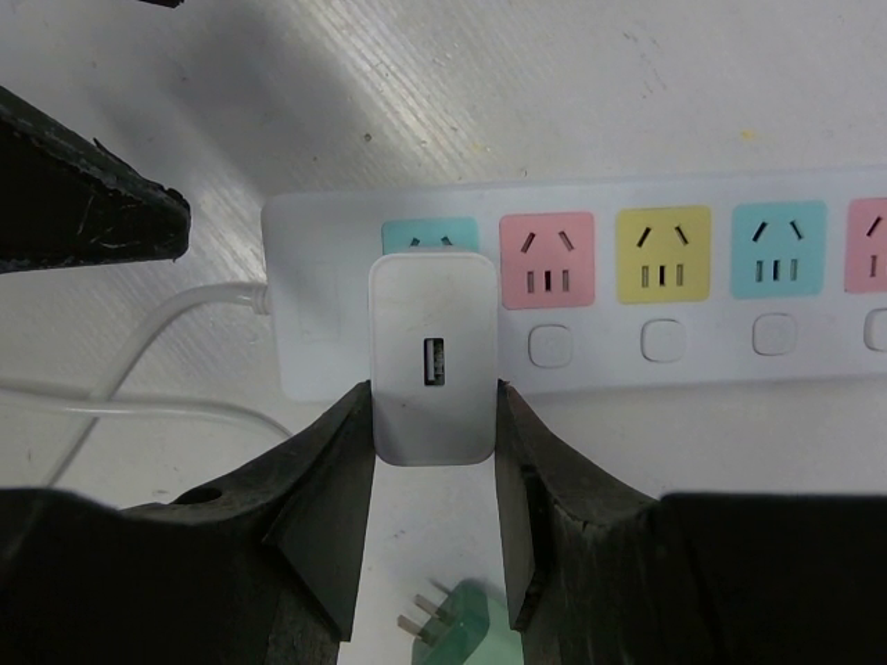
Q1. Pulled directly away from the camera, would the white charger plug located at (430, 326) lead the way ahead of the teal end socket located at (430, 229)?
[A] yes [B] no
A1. B

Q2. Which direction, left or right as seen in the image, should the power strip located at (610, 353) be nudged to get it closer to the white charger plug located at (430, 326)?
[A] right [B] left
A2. B

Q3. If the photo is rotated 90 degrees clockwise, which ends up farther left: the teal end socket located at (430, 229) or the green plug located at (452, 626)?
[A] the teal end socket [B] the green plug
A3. B

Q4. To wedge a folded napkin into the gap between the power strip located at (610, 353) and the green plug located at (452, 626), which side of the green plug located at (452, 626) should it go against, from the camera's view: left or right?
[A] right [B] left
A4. A

